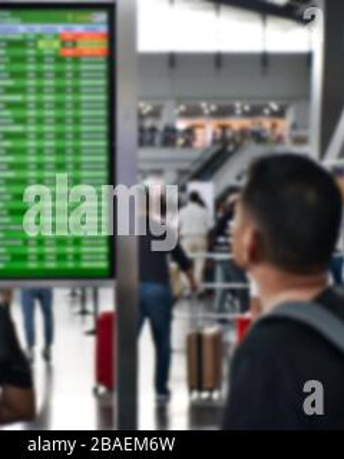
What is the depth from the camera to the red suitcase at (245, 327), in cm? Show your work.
Edge pixels: (240, 315), (240, 342)
Physical size parallel to the image plane ≈ 24.7 cm
Size in pixels = 342 - 315 = 27 px
Focal length ≈ 910 px
Distance from the camera = focal length * physical size / size in pixels = 910 * 24.7 / 27 = 832.5 cm
